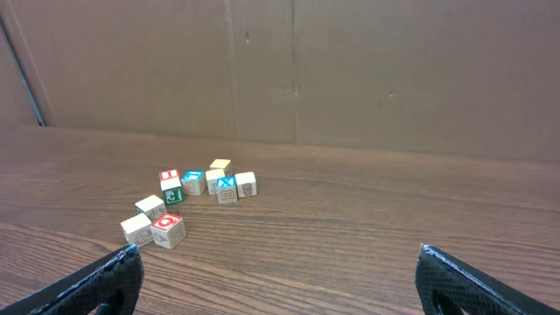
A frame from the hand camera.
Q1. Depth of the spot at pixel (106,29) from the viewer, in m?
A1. 0.686

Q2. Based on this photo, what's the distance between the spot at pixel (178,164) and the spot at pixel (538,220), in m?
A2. 0.600

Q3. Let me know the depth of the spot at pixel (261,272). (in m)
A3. 0.322

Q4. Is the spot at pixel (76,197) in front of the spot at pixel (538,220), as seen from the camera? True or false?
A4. False.

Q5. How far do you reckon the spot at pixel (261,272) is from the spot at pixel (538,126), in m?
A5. 0.542

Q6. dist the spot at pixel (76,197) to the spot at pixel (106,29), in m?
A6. 0.435

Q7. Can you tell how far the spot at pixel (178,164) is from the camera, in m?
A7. 0.589

